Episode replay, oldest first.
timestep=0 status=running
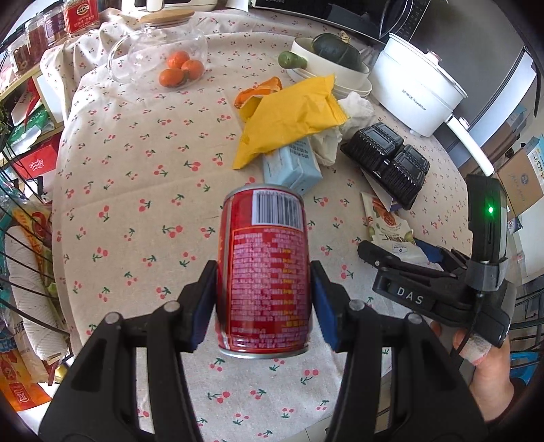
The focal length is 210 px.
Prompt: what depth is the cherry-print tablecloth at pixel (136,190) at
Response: 0.180 m

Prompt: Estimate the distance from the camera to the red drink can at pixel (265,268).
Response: 0.090 m

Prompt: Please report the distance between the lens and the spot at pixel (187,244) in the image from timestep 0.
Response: 0.170 m

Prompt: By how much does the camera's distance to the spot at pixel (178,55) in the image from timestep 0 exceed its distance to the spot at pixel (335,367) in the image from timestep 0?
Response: 0.128 m

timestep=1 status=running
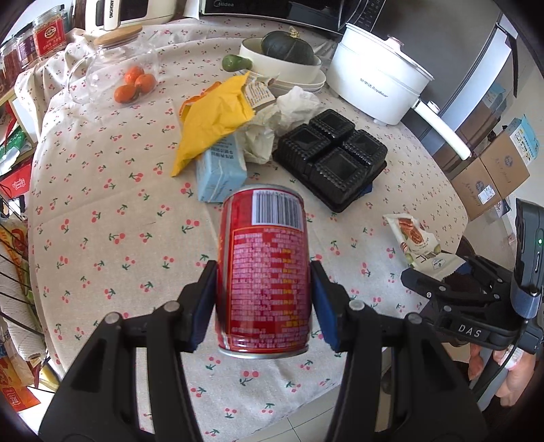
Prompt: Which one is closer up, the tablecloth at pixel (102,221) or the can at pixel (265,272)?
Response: the can

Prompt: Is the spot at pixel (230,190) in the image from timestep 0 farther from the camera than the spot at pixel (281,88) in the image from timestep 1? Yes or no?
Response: no

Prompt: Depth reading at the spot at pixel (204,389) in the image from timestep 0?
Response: 0.118 m

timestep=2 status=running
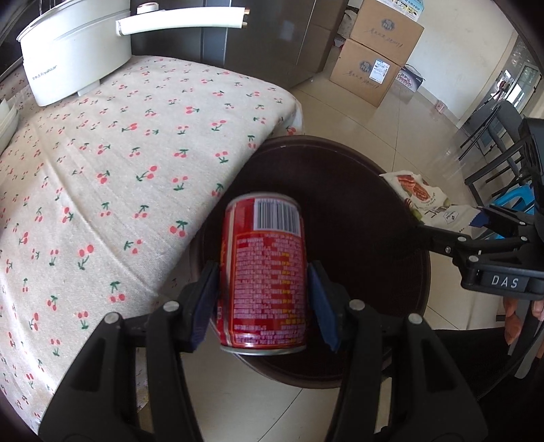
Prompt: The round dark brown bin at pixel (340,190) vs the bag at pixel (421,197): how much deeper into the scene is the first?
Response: 0.112 m

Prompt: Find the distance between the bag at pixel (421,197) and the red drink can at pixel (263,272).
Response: 0.178 m

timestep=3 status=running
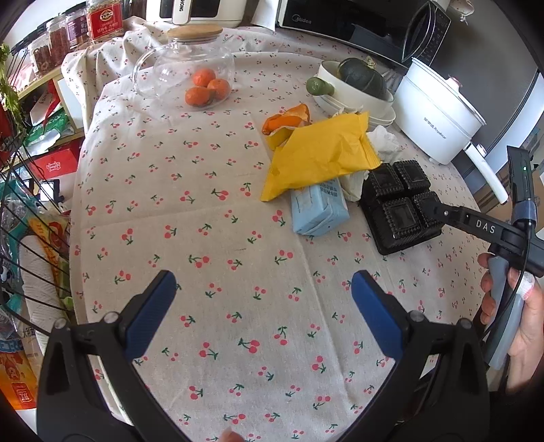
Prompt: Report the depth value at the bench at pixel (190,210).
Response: 0.200 m

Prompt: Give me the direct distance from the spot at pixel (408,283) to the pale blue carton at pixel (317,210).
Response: 0.159 m

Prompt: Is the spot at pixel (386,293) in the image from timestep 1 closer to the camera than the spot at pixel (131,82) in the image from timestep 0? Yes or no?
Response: yes

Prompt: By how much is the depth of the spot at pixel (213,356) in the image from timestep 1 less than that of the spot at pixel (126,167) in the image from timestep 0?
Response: 0.048 m

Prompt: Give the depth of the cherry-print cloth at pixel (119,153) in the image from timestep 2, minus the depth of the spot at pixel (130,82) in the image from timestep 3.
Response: -0.143 m

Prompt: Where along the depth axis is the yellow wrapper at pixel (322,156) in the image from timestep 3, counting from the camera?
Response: 0.162 m

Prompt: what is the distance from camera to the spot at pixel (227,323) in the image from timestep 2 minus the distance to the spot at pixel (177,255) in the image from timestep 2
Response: -0.034 m

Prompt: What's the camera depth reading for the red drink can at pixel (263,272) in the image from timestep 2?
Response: 0.095 m

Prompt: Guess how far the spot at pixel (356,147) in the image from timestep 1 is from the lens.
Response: 0.219 m

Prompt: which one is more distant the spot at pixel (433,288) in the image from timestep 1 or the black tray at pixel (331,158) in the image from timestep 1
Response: the black tray at pixel (331,158) in the image from timestep 1

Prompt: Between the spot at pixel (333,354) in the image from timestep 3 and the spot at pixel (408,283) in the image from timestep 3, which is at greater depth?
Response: the spot at pixel (408,283) in the image from timestep 3

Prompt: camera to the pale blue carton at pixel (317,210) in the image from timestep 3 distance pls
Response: 0.170 m

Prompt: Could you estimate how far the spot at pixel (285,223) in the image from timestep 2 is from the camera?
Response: 0.109 m

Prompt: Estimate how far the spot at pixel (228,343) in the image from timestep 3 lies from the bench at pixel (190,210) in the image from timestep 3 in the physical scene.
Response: 0.129 m

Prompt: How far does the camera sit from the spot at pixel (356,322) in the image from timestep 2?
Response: 0.067 m

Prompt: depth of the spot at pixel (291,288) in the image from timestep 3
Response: 0.179 m

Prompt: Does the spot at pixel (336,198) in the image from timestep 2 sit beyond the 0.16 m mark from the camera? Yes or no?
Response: yes

